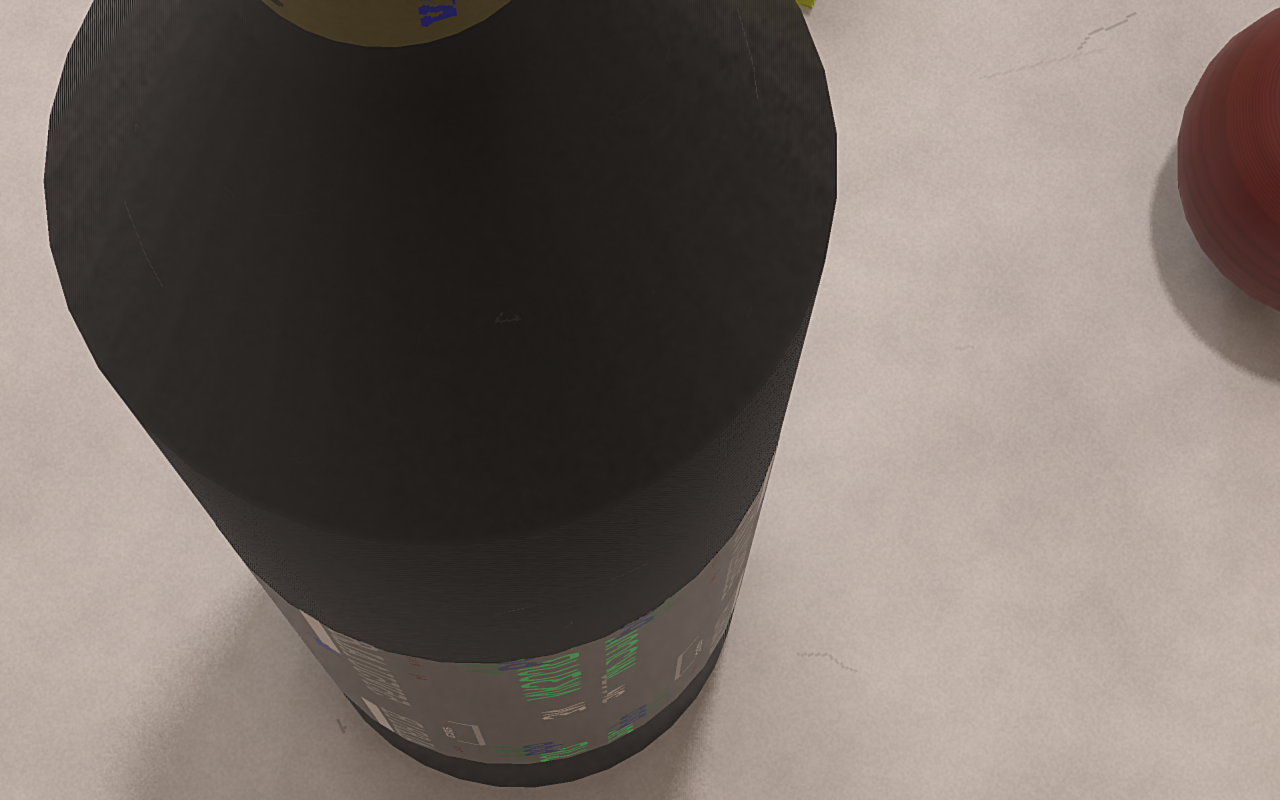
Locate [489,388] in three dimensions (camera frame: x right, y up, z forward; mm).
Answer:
(-15, 1, 232)

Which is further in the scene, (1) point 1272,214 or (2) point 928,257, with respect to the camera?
(2) point 928,257

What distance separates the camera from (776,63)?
0.817 feet

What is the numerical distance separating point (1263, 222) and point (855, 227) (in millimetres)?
90

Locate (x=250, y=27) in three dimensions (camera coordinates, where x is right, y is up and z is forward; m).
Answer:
(-0.034, 0.033, 0.205)

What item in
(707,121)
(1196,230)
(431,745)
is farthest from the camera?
(1196,230)

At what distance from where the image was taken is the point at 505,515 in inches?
9.68

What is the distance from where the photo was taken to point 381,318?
0.735ft

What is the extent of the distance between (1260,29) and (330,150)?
30.0 centimetres

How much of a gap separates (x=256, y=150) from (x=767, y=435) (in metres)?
0.097

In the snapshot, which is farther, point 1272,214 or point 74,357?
point 74,357

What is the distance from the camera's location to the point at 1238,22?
0.519m

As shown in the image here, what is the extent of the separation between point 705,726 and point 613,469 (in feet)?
0.780

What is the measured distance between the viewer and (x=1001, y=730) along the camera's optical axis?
476 mm

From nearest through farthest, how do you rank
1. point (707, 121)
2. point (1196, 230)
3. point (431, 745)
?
point (707, 121) → point (431, 745) → point (1196, 230)

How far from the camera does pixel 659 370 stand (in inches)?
9.46

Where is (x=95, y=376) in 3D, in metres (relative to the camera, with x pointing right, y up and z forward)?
(-0.115, 0.005, 0.495)

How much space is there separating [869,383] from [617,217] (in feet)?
0.906

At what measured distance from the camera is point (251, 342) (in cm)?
23.2

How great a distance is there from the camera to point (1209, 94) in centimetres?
46.5

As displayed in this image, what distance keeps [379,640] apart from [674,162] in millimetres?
111

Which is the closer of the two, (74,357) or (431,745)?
(431,745)

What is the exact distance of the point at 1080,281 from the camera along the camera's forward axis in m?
0.502
